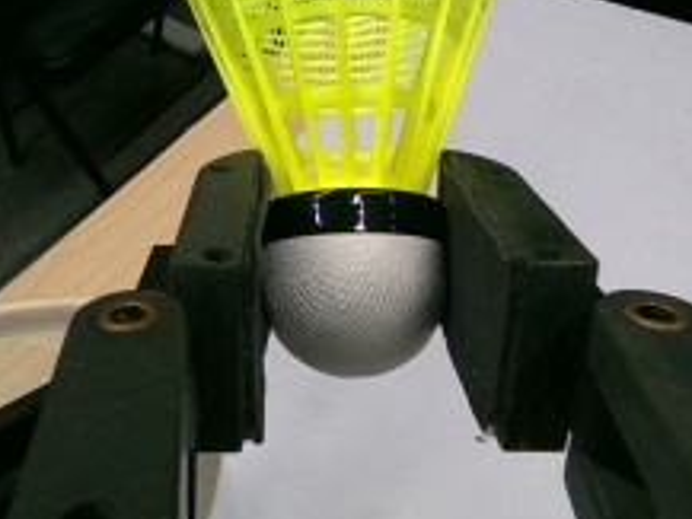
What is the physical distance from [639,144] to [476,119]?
0.099 meters

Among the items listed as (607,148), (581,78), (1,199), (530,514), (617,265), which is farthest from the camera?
(1,199)

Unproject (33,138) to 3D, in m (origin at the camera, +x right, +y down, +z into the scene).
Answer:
(-0.709, -0.274, 1.513)

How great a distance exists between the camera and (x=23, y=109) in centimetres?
157.4

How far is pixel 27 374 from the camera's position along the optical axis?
0.391 m

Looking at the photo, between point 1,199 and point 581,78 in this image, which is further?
point 1,199

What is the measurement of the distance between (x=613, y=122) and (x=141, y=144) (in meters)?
1.187

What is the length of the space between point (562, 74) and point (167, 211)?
0.940 ft

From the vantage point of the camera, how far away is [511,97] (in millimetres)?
464

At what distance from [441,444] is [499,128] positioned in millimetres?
211

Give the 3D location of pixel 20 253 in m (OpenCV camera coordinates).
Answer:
(-0.640, -0.012, 1.327)

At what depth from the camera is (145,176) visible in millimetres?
499

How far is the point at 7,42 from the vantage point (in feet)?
3.313

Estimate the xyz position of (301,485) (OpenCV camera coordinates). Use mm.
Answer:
(-22, 106, 333)

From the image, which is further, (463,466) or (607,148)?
(607,148)

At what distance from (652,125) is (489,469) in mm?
243

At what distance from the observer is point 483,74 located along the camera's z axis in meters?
0.480

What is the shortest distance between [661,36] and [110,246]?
406 mm

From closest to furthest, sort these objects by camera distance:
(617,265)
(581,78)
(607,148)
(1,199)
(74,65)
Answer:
(617,265)
(607,148)
(581,78)
(74,65)
(1,199)

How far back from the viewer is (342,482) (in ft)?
1.087

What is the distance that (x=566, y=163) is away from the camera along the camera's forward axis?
425mm

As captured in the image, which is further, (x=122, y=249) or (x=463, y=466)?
(x=122, y=249)

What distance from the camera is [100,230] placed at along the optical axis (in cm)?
47.2
